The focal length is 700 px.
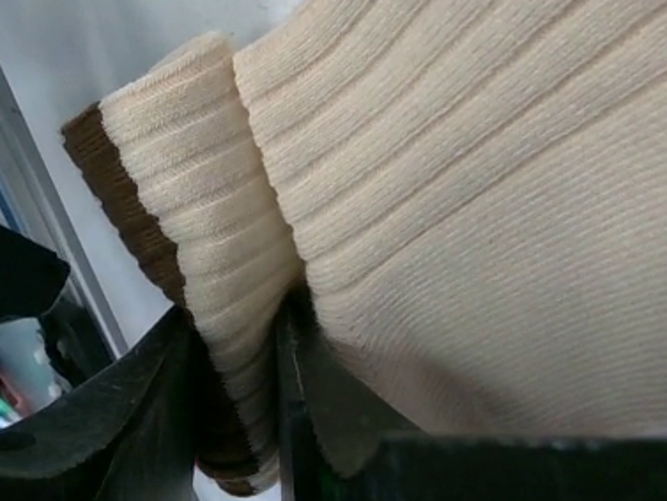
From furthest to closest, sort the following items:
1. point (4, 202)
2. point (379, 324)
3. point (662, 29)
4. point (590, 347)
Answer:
point (4, 202)
point (379, 324)
point (590, 347)
point (662, 29)

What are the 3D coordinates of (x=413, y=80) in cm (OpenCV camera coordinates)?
(1.1, -2.3, 9.4)

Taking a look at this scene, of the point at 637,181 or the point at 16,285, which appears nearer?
the point at 637,181

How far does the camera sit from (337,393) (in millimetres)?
94

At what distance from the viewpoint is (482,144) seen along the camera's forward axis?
0.092m

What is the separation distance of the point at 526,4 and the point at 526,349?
4.9 centimetres

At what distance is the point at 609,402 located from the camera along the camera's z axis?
9.9cm

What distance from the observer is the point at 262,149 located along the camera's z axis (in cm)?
11.5

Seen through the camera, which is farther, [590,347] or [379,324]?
[379,324]

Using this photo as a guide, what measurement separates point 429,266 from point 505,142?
0.080ft

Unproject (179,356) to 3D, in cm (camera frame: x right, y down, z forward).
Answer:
(-2.6, 1.8, 11.5)

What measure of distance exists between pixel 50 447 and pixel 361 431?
0.112 ft

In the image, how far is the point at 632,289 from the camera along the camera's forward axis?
0.088 metres

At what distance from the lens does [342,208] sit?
0.111 metres

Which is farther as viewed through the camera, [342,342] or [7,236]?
[7,236]

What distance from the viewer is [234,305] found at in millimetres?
120

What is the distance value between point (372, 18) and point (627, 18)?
1.32 inches

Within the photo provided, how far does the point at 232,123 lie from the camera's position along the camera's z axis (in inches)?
4.40

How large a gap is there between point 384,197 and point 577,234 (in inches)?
1.11

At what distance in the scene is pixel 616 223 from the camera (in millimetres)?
85

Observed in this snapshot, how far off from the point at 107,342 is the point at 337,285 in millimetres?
224

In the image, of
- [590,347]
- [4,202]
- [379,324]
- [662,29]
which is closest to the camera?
[662,29]

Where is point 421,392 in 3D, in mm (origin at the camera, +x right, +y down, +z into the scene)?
(15, 24, 120)
